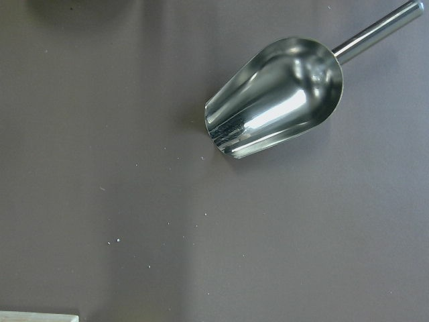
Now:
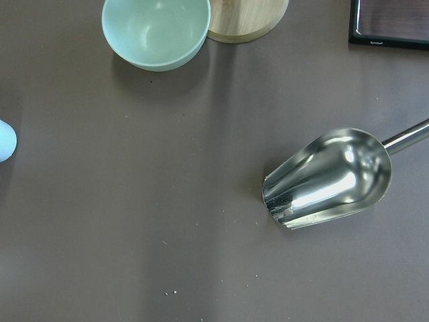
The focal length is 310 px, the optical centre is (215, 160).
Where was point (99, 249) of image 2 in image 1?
[30, 203]
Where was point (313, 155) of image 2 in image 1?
[257, 73]
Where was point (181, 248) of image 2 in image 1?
[122, 192]
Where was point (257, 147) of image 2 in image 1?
[197, 74]
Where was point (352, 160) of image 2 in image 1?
[300, 75]
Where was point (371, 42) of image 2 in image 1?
out of view
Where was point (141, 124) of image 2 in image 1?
[64, 58]
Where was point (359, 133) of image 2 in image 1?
[307, 42]
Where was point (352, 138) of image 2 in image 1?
[299, 49]
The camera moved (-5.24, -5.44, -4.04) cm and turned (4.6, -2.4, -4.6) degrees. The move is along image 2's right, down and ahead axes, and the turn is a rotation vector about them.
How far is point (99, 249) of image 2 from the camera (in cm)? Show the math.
Match in image 1: (30, 203)
Lens distortion: small
Without the rotation = (30, 203) rotated by (-4.6, 2.4, 4.6) degrees = (41, 213)
Parallax in x = 41 - 99 = -58 px
Pixels from centre = 41 - 215 = -174 px
Depth = (focal length * move right - pixels from centre * move ahead) / parallax = (310 * (-5.24) - (-174) * (-4.04)) / (-58) = (-1624.4 - 702.96) / (-58) = -2327.36 / (-58) = 40.1 cm
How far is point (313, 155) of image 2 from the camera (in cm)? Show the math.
Match in image 1: (257, 73)
Lens distortion: small
Without the rotation = (257, 73) rotated by (-4.6, 2.4, 4.6) degrees = (275, 103)
Parallax in y = 103 - 155 = -52 px
Pixels from centre = 103 - 160 = -57 px
Depth = (focal length * move down - pixels from centre * move ahead) / parallax = (310 * (-5.44) - (-57) * (-4.04)) / (-52) = (-1686.4 - 230.28) / (-52) = -1916.68 / (-52) = 36.9 cm
